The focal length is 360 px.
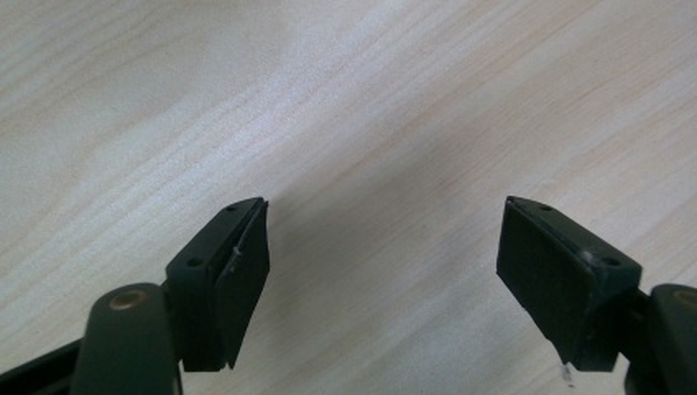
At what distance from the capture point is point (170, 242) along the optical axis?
0.376 feet

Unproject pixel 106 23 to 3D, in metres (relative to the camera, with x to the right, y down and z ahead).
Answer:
(-0.074, -0.053, 0.107)

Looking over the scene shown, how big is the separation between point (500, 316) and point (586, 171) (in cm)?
6.2

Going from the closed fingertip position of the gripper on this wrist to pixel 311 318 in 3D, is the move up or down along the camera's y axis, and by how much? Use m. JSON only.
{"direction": "down", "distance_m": 0.034}

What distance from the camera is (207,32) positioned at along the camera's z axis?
0.111 meters

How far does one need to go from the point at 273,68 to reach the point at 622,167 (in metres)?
0.132

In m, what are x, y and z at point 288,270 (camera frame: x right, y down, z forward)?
(-0.020, 0.025, 0.120)

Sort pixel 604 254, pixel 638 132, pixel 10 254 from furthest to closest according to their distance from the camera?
pixel 638 132 > pixel 10 254 > pixel 604 254

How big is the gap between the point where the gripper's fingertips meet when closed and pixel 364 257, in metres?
0.017

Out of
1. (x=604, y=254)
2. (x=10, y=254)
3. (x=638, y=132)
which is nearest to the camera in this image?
(x=604, y=254)

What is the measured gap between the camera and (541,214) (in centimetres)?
8.5

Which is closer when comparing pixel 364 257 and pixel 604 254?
pixel 604 254

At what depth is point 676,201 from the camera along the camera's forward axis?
13.7cm

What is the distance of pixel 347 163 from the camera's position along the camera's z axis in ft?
0.394

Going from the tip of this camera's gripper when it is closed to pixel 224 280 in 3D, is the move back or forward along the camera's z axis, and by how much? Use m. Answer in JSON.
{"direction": "back", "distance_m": 0.044}

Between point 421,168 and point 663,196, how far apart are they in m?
0.098

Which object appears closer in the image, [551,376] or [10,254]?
[10,254]

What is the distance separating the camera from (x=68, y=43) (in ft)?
0.349

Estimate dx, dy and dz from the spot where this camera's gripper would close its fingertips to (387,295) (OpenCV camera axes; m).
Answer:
(0.004, 0.027, 0.012)

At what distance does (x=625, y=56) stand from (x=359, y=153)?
0.106m

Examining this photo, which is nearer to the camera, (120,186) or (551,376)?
(120,186)

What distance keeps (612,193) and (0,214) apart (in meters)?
0.207

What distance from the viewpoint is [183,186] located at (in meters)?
0.114

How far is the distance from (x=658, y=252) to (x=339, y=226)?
4.95 inches

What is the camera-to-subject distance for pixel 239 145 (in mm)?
115

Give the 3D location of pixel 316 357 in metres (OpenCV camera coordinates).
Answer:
(-0.011, 0.056, 0.124)

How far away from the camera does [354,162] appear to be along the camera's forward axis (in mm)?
120
